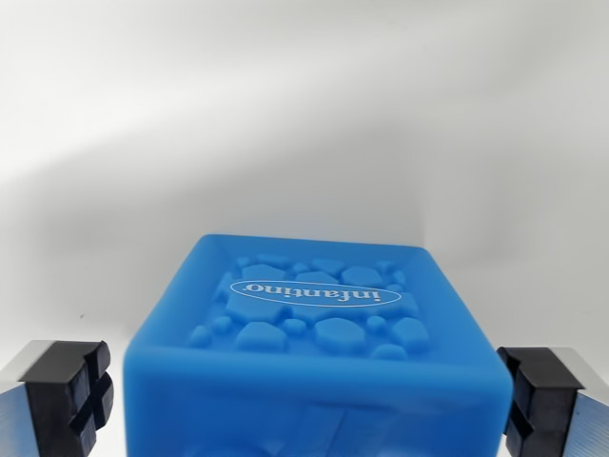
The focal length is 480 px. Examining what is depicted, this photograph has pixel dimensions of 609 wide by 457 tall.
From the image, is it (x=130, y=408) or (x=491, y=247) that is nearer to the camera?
(x=130, y=408)

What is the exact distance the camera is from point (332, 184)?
0.360ft

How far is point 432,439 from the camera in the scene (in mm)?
71

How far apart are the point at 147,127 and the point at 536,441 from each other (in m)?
0.10

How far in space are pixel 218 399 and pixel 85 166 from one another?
68mm

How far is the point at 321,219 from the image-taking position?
11.2 cm

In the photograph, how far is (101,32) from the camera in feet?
0.33

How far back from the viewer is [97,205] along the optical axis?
11.2 cm

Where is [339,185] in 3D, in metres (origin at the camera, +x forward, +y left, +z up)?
(0.110, -0.006, 0.010)

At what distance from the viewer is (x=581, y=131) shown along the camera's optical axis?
0.11m

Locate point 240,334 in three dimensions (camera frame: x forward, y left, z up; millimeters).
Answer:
(73, 11, -16)

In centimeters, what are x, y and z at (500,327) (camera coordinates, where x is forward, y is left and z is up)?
(12.0, -4.7, -2.4)

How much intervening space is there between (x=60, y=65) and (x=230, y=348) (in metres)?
0.07

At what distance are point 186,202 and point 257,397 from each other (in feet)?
0.19

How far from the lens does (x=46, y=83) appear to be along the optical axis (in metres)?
0.10

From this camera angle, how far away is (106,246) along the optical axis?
0.377 ft

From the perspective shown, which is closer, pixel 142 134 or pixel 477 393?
pixel 477 393

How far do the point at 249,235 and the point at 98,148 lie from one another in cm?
3.9

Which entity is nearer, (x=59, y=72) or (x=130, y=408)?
(x=130, y=408)

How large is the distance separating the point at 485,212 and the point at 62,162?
0.318 ft

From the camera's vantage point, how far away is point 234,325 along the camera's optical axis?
0.08 metres
